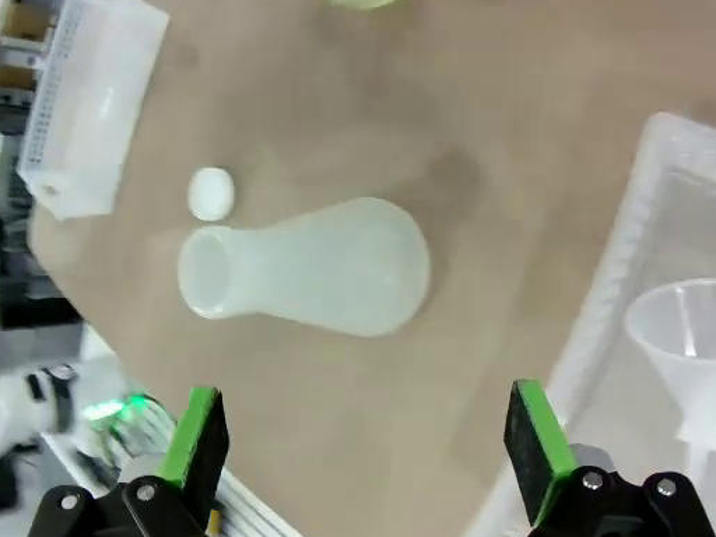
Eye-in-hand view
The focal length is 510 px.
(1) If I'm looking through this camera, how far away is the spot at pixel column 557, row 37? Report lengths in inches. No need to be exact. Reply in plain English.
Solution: From the lens, the spot at pixel column 557, row 37 is about 12 inches away.
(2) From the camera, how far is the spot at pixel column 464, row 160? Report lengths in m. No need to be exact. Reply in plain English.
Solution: Measured from the camera, the spot at pixel column 464, row 160 is 0.35 meters away.
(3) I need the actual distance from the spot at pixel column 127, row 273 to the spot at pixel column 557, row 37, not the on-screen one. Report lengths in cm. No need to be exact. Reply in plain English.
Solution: From the spot at pixel column 127, row 273 to the spot at pixel column 557, row 37 it is 53 centimeters.
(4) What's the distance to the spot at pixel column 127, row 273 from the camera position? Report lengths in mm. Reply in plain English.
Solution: From the lens, the spot at pixel column 127, row 273 is about 589 millimeters away.
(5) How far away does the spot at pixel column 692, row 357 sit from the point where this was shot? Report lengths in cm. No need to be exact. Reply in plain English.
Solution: The distance between the lens and the spot at pixel column 692, row 357 is 27 centimeters.
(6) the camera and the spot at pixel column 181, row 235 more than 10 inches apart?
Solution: Yes
